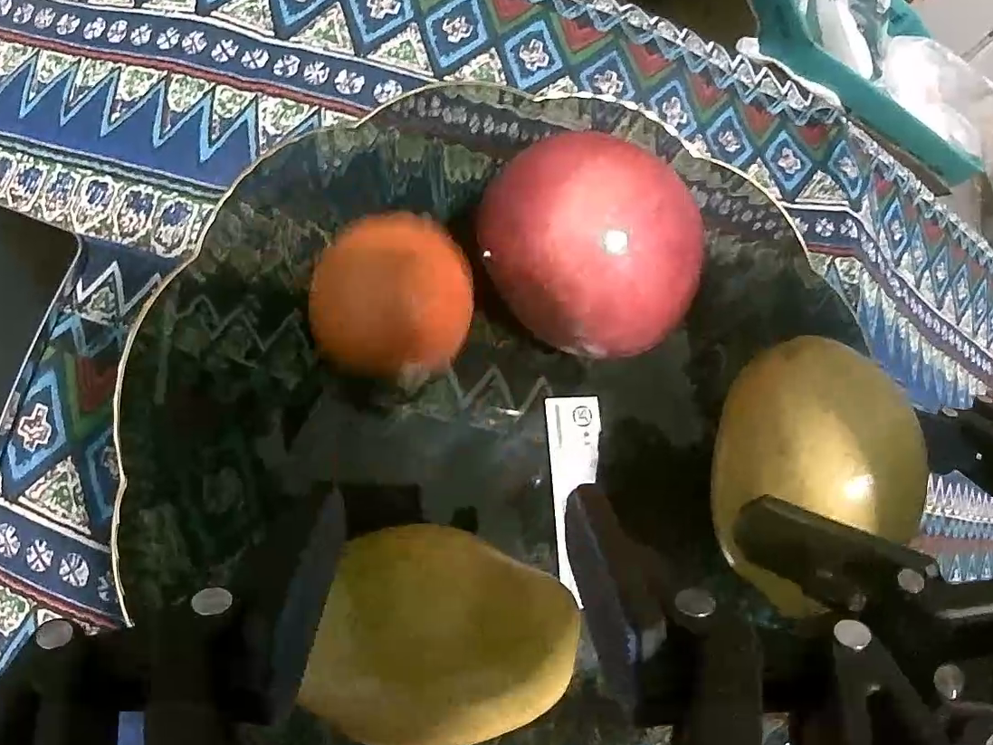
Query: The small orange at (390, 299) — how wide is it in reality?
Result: 4.7 cm
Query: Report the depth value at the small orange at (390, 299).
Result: 14.9 cm
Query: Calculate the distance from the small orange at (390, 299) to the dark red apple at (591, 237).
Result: 5.6 cm
